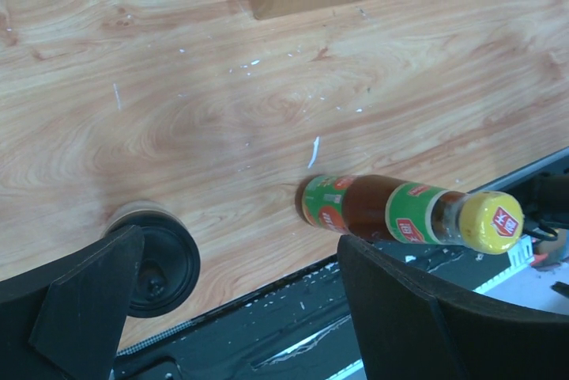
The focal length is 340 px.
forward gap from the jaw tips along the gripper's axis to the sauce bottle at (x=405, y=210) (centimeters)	5.1
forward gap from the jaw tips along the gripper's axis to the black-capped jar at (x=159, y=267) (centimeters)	1.2
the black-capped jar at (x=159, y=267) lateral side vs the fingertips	left
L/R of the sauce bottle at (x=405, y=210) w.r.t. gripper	right
